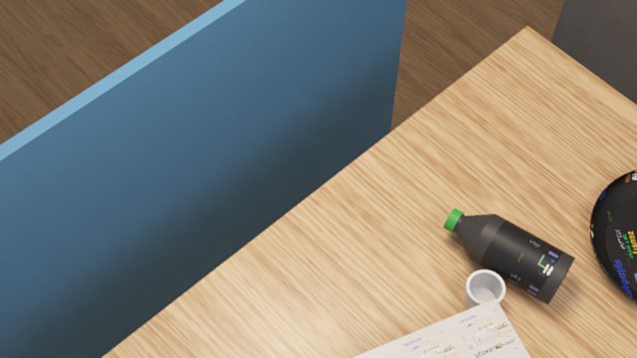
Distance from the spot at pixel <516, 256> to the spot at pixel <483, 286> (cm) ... 6.7
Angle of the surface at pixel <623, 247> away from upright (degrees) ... 90
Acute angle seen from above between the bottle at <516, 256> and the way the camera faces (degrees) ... 56
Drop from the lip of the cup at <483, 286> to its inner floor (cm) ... 3.6
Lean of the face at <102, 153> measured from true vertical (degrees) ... 0
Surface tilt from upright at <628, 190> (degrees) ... 60
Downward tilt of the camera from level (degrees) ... 57
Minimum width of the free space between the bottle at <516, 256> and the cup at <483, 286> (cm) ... 0.6
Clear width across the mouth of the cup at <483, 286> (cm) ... 4.0
